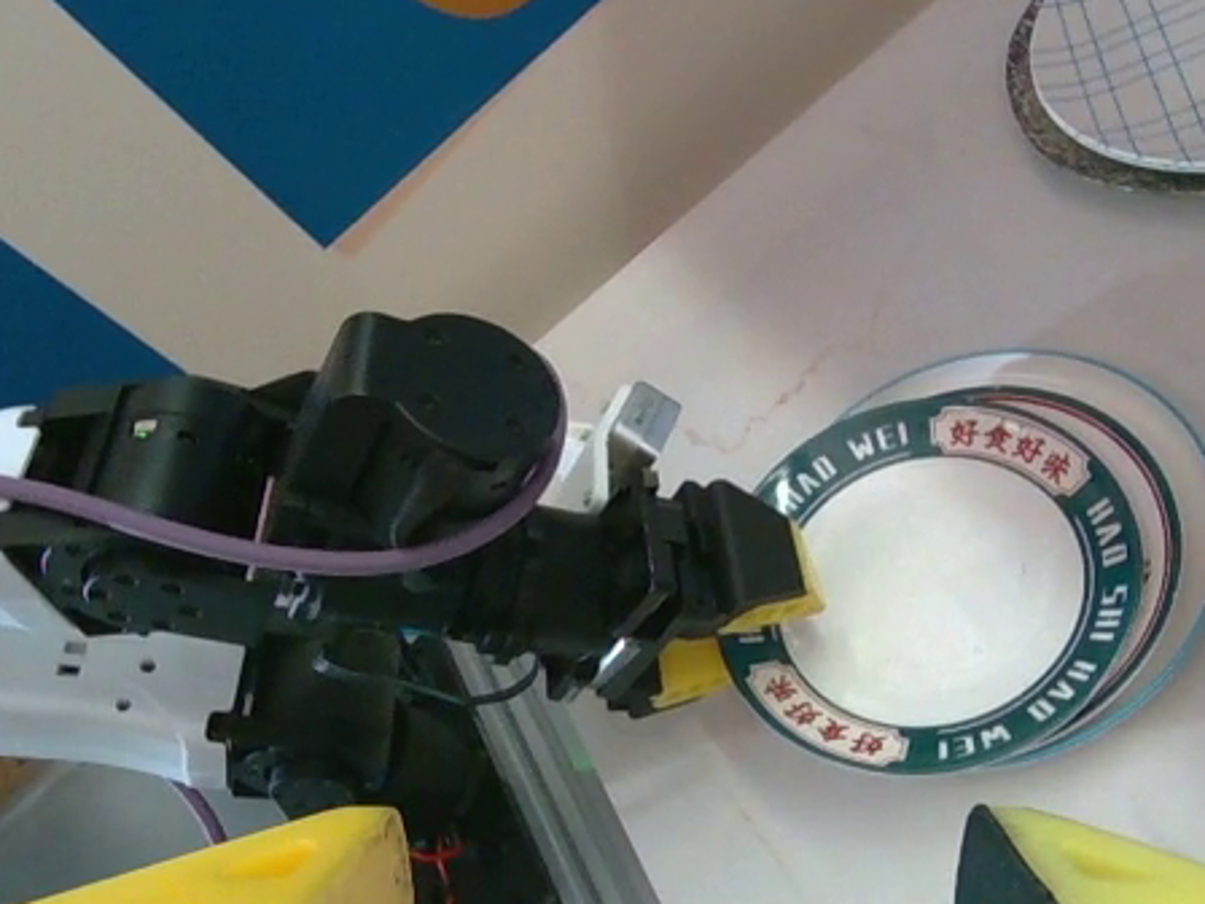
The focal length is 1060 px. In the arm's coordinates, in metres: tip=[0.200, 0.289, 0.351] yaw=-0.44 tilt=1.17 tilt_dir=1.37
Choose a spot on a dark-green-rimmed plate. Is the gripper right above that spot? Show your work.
Dark-green-rimmed plate: at (1117, 644)
Spot straight below the gripper: below the image
Gap right in the image ≈ 0.018 m
Gap up in the image ≈ 0.163 m
Image right, in the arm's axes = (cos(yaw), sin(yaw)) = (cos(-0.44), sin(-0.44)) = (0.905, -0.426)
Image up, in the arm's axes = (-sin(yaw), cos(yaw)) = (0.426, 0.905)
Move = gap right × image right + gap up × image up = 0.018 × (0.905, -0.426) + 0.163 × (0.426, 0.905) = (0.086, 0.140) m
Target = tip + move = (0.200, 0.289) + (0.086, 0.140) = (0.286, 0.429) m
Length of the move = √(0.086² + 0.140²) = 0.164 m
Lined up (within 0.02 m)? 0.164 ≥ 0.02, so no
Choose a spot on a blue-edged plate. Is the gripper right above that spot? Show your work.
Blue-edged plate: at (1195, 474)
Spot straight below the gripper: below the image
Gap right in the image ≈ 0.064 m
Gap up in the image ≈ 0.235 m
Image right, in the arm's axes = (cos(yaw), sin(yaw)) = (cos(-0.44), sin(-0.44)) = (0.905, -0.426)
Image up, in the arm's axes = (-sin(yaw), cos(yaw)) = (0.426, 0.905)
Move = gap right × image right + gap up × image up = 0.064 × (0.905, -0.426) + 0.235 × (0.426, 0.905) = (0.158, 0.185) m
Target = tip + move = (0.200, 0.289) + (0.158, 0.185) = (0.358, 0.474) m
Length of the move = √(0.158² + 0.185²) = 0.243 m
Lined up (within 0.02 m)? 0.243 ≥ 0.02, so no
